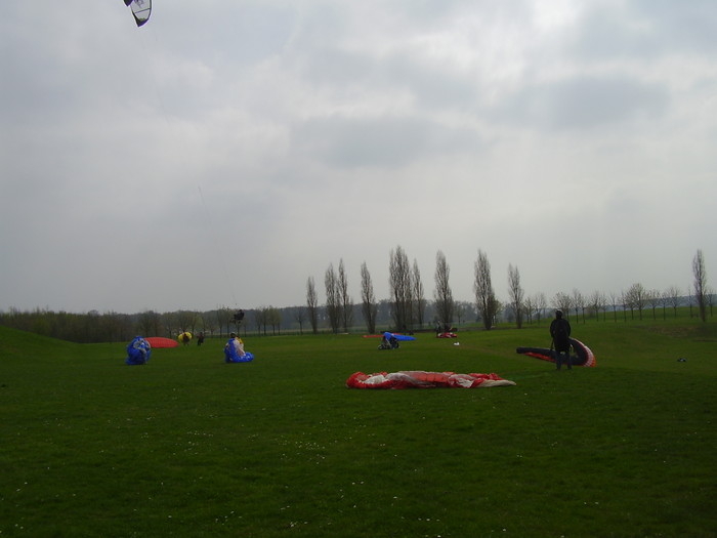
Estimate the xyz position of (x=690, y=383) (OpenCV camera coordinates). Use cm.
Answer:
(992, 342, 1655)

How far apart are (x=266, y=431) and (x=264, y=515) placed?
16.4 feet

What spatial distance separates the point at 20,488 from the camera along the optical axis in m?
8.47

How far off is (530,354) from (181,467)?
2750 cm

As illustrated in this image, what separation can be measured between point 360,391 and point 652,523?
11664mm

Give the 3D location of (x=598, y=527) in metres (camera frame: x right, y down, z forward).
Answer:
(2.76, 2.96, 6.36)

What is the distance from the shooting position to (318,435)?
11656 millimetres

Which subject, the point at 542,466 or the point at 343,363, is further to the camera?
the point at 343,363

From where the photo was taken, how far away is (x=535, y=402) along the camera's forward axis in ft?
46.6

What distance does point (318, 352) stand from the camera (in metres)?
40.5

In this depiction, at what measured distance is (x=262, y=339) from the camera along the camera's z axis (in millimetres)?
72875

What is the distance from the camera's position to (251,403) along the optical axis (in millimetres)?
16234

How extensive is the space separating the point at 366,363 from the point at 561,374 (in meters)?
11.3

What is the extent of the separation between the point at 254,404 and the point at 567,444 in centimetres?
910

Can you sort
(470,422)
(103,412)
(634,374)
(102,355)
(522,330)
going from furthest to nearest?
(522,330), (102,355), (634,374), (103,412), (470,422)

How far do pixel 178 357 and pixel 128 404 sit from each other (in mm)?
24431

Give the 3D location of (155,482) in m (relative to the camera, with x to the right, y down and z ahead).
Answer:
(-3.21, 3.36, 8.75)

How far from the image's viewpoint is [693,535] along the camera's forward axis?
6.01m

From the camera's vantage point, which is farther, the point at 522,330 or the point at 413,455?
the point at 522,330

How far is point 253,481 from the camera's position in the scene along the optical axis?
873 cm

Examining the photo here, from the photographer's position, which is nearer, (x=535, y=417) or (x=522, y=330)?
(x=535, y=417)

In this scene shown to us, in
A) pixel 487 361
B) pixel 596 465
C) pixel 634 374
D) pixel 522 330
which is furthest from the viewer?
pixel 522 330

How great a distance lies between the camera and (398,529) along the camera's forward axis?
658 cm
